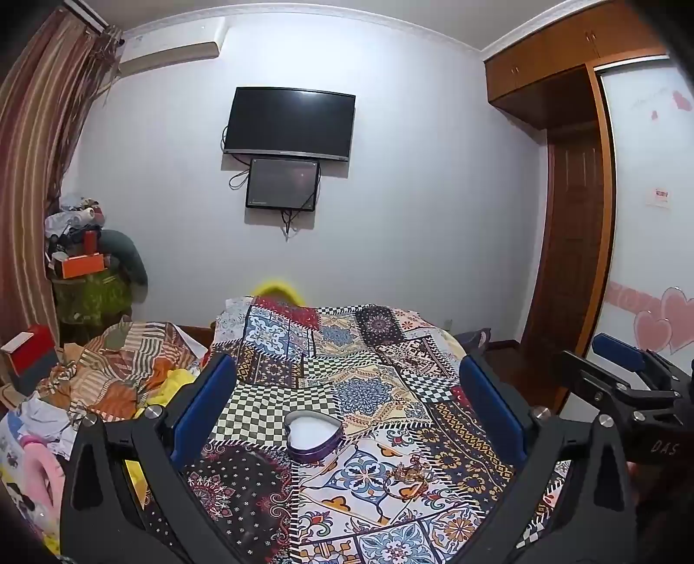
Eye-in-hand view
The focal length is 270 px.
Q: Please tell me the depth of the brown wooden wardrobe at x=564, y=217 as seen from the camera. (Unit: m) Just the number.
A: 1.53
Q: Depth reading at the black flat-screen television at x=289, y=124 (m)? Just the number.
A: 1.29
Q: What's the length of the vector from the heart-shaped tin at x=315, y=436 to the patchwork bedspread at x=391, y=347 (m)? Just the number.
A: 0.50
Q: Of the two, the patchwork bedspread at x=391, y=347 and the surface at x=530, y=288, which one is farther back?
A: surface at x=530, y=288
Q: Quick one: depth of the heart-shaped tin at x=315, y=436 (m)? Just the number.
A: 0.37
